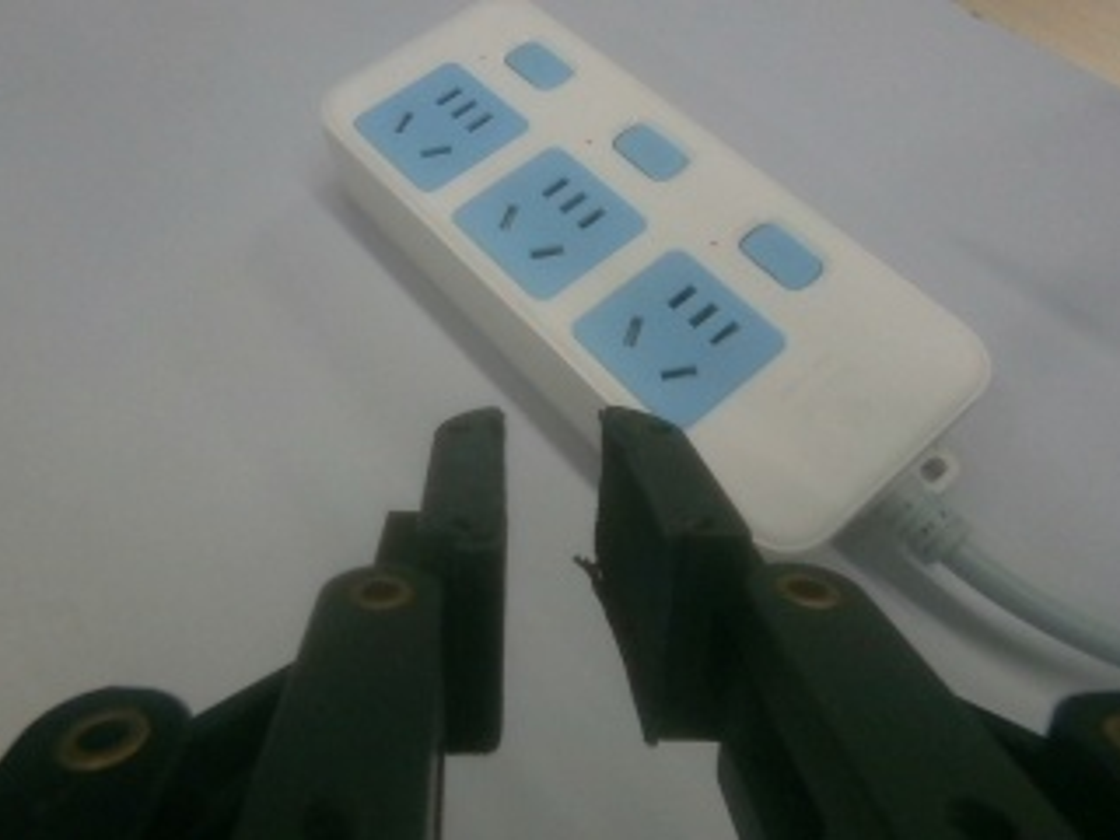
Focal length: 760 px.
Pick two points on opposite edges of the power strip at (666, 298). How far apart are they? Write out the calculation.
Real size ≈ 16.4 cm
Endpoints: (366, 72), (897, 473)
Size in pixels = √((897 - 366)² + (473 - 72)²) = 665 px
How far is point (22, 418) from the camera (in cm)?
20.0
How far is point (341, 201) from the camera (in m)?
0.225
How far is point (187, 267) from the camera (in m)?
0.218
